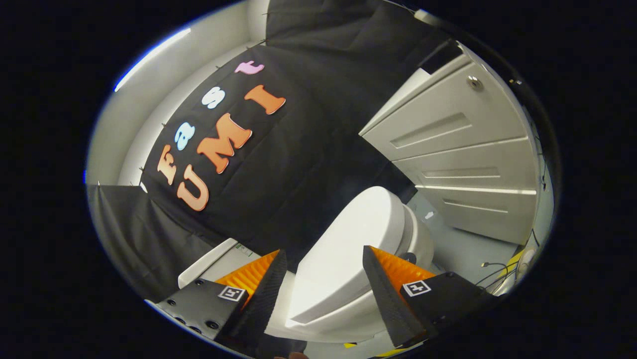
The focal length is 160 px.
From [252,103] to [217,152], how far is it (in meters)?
0.45

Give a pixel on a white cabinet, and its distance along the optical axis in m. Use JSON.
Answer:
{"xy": [448, 149], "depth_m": 0.261}

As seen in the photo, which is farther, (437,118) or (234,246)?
(234,246)

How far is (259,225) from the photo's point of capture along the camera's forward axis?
1062mm

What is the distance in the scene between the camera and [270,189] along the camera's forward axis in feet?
3.35

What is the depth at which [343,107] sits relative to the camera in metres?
0.98

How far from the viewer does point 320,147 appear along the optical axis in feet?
3.33

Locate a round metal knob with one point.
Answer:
[475, 83]

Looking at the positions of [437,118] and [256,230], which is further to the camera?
[256,230]

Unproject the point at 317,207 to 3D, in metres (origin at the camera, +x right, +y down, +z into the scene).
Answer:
(-0.048, 0.162, 1.091)

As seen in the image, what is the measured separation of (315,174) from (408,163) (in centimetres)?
67.3

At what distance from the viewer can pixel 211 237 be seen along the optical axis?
3.345 ft

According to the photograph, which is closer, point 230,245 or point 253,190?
point 230,245

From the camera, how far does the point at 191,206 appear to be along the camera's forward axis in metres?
0.96

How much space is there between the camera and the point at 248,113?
91.0 cm

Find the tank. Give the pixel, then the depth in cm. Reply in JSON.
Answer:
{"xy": [212, 262], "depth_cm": 37.4}

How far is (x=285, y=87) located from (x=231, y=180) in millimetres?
818

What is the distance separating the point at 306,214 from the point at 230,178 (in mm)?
599

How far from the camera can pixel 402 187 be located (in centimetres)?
115.0

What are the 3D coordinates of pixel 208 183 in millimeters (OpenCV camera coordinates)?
(-829, -24, 954)
